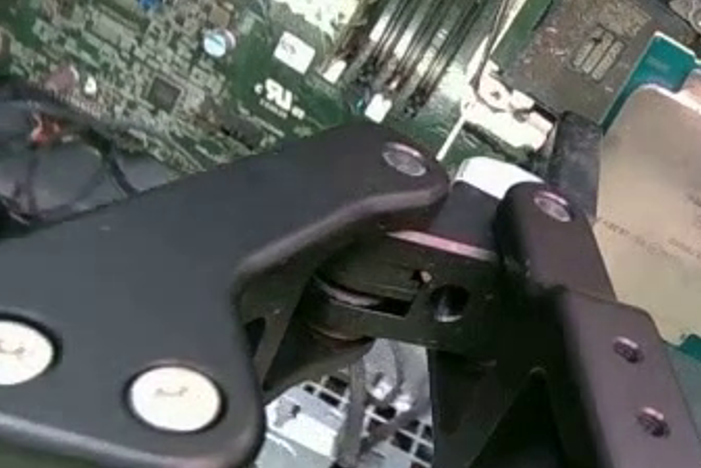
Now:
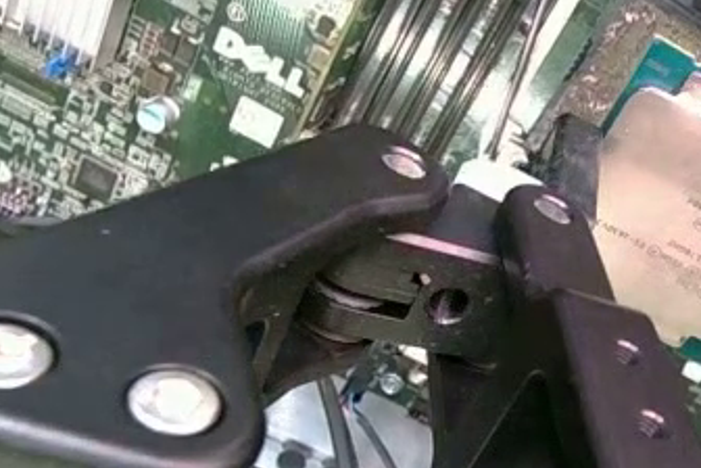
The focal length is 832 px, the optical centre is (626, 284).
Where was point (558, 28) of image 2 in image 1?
out of view
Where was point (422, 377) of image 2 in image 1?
hidden
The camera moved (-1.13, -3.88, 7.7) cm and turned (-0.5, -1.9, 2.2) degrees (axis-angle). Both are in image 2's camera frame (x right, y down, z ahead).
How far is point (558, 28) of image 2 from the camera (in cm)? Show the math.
Same point in image 1: out of view, so can't triangulate
Depth by eye ≈ 22.5 cm
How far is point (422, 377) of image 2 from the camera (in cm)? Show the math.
Same point in image 1: hidden, so can't triangulate
Depth by eye ≈ 28.9 cm
